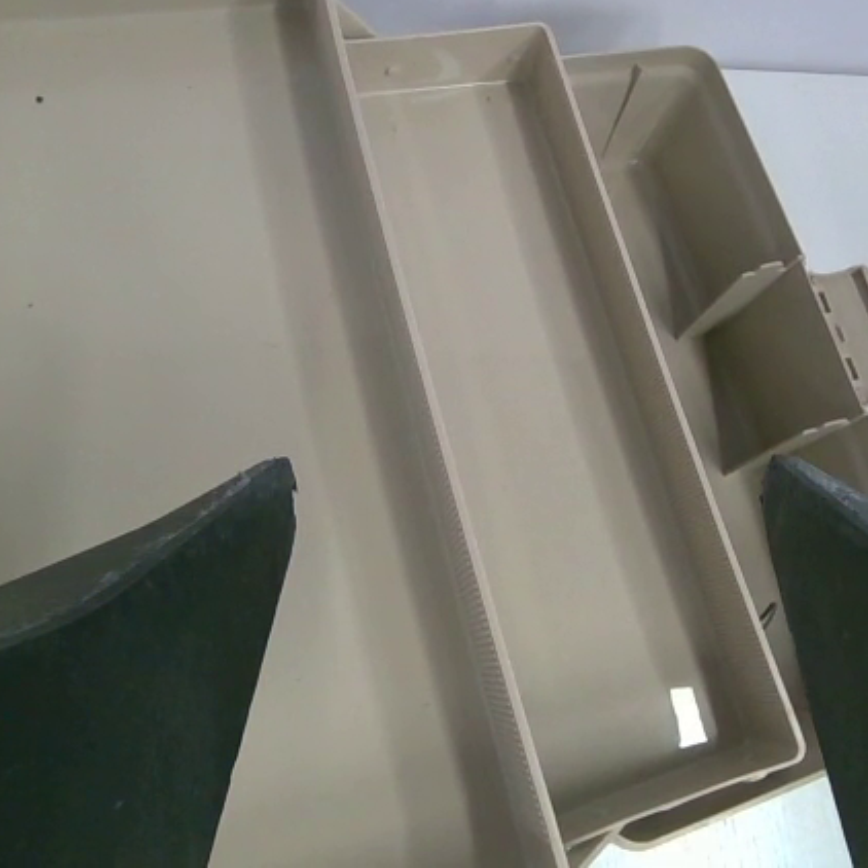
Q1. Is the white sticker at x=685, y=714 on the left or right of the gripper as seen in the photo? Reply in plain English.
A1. Right, I think.

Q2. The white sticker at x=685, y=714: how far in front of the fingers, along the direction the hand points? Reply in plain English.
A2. Roughly 31 mm.

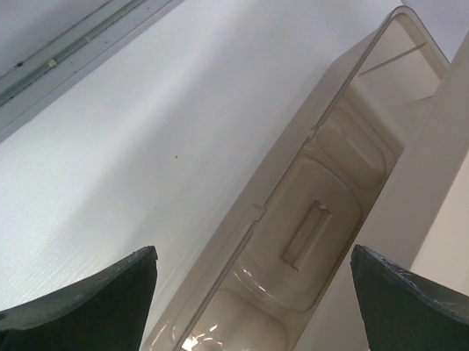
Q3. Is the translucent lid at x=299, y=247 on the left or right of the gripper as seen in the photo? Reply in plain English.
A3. Right, I think.

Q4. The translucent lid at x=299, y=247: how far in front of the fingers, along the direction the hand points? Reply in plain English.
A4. Roughly 145 mm.

